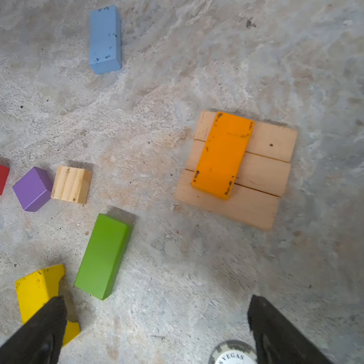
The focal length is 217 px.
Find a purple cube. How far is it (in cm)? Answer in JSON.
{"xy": [32, 188], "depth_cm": 20.9}
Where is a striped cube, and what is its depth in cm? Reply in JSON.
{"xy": [72, 184], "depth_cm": 20.1}
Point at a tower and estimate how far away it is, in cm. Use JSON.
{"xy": [243, 208], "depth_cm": 16.5}
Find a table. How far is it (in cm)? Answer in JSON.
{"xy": [361, 76], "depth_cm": 17.4}
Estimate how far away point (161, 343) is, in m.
0.174
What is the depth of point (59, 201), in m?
0.217
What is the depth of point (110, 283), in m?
0.180
